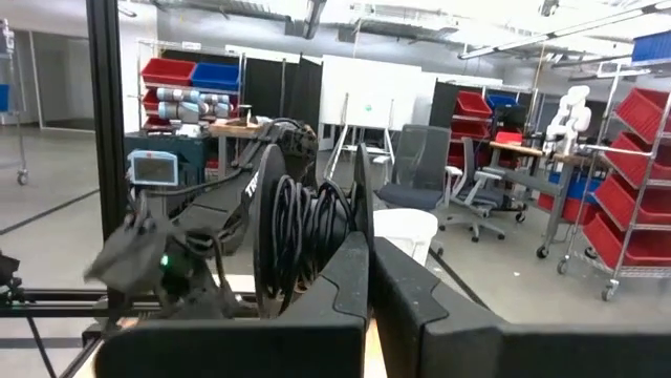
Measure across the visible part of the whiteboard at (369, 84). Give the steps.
Actual size ≈ 90.2 cm
Opposite edges: (366, 126), (372, 61)
Apparent size = √((372 − 366)² + (126 − 61)²) = 65 px
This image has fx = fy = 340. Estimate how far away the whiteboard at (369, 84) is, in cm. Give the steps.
Depth = focal length × actual size ÷ apparent size = 340 × 90.2 ÷ 65 = 471.8 cm
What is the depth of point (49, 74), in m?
5.121
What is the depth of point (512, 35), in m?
5.011
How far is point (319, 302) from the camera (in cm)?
6.3
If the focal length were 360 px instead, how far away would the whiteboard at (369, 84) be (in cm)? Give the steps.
Depth = focal length × actual size ÷ apparent size = 360 × 90.2 ÷ 65 = 499.6 cm
